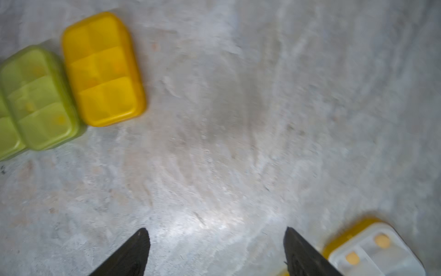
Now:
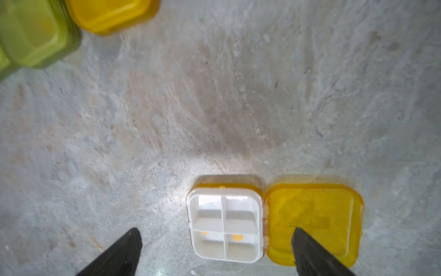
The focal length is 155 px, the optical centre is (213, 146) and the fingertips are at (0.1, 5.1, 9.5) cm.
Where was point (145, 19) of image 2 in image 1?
[137, 116]
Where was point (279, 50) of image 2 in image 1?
[232, 135]
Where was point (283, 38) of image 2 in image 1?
[234, 128]
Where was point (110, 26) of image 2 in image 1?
[112, 123]
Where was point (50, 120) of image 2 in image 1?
[55, 187]
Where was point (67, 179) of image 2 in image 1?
[67, 237]
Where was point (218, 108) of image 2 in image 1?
[194, 173]
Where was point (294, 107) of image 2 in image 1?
[247, 171]
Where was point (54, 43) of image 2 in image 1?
[67, 134]
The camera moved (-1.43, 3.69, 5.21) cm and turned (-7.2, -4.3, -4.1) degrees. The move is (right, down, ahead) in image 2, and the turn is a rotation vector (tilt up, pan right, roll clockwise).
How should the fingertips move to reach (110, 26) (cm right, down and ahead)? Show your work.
Match in image 1: (112, 123)
Lens distortion: small
Without the rotation = (112, 123) rotated by (7.2, 4.3, 4.1) degrees = (128, 97)
Shift in y = 97 − 26 = 71 px
Pixels from centre = 97 − 146 = -49 px
Depth = (focal length × move down − pixels from centre × move ahead) ÷ shift = (155 × 3.69 − (-49) × 5.21) ÷ 71 = (571.95 − (-255.29)) ÷ 71 = 827.24 ÷ 71 = 11.7 cm
Right of the camera ≈ -7.8 cm
Down from the camera ≈ -8.5 cm
Offset = (right, down, depth) − fingertips = (-7.8, -8.5, 11.7) − (0.1, 5.1, 9.5) = (-7.9, -13.6, 2.2) cm
Would the fingertips close on that exact spot? no
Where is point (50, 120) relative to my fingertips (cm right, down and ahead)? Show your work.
Match in image 1: (55, 187)
Lens distortion: small, but non-square pixels can throw off triangulation
Depth by eye ≈ 17.5 cm
Right of the camera ≈ -18.5 cm
Down from the camera ≈ -2.8 cm
Offset = (right, down, depth) − fingertips = (-18.5, -2.8, 17.5) − (0.1, 5.1, 9.5) = (-18.6, -7.9, 8.0) cm
Would the fingertips close on that exact spot? no
